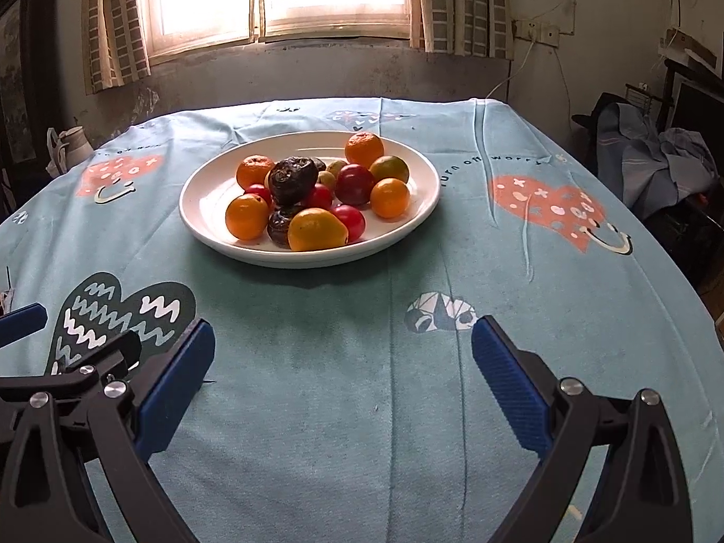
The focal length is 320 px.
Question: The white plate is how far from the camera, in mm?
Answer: About 320 mm

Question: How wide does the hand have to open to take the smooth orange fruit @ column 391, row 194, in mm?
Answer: About 35 mm

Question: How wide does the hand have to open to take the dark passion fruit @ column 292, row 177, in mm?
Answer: About 44 mm

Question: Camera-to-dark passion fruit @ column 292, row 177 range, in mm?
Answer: About 263 mm

